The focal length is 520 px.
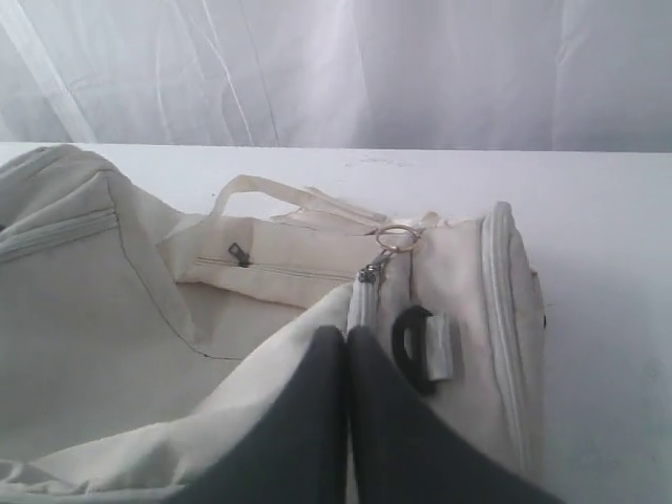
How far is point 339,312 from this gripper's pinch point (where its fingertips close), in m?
0.163

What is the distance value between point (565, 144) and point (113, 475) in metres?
0.676

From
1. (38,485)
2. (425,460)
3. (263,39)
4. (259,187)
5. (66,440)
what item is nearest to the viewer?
(425,460)

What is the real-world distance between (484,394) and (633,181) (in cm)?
43.4

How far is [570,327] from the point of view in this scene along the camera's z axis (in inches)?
17.71

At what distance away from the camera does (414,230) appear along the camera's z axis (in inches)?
13.67

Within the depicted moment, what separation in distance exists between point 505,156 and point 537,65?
0.118m

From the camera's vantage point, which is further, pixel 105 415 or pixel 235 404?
pixel 105 415

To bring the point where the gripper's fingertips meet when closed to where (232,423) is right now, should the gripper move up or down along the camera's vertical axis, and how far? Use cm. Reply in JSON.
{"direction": "down", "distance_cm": 4.8}

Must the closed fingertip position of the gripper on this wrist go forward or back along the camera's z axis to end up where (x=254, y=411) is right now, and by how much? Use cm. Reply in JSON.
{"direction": "forward", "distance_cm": 10.2}

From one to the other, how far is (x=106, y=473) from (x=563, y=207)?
50.6cm

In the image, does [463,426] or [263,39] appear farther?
[263,39]

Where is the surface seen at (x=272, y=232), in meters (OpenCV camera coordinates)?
(-0.065, 0.002, 0.535)

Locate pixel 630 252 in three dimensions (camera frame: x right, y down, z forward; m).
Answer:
(0.284, 0.021, 0.504)

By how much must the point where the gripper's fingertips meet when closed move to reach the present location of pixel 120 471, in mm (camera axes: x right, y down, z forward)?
(-91, 67, 97)

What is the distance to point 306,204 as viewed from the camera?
24.12 inches

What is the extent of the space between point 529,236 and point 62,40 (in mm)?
780

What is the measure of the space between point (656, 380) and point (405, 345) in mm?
248

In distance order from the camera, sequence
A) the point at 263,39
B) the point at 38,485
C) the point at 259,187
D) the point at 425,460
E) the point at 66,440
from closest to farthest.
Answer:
the point at 425,460 < the point at 38,485 < the point at 66,440 < the point at 259,187 < the point at 263,39

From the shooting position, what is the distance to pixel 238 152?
0.767m

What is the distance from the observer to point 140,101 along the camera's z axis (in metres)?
0.899

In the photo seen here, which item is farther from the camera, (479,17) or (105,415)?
(479,17)

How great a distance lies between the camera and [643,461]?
35.7cm

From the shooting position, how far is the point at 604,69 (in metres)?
0.626

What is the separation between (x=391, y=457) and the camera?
0.068 metres

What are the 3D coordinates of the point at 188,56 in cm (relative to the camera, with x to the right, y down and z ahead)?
(-22.9, -27.2, 81.2)

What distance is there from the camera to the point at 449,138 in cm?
75.7
